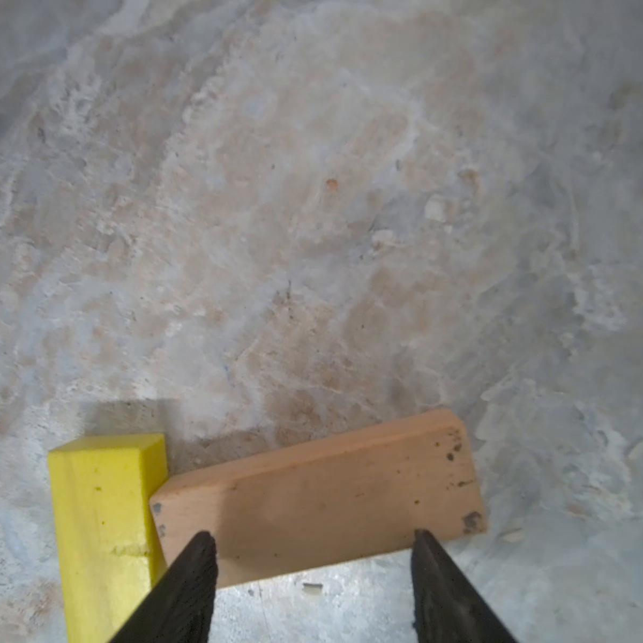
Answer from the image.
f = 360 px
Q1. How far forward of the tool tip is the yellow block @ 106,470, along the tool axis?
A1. 1.6 cm

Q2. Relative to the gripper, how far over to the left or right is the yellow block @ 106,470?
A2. left 5.9 cm

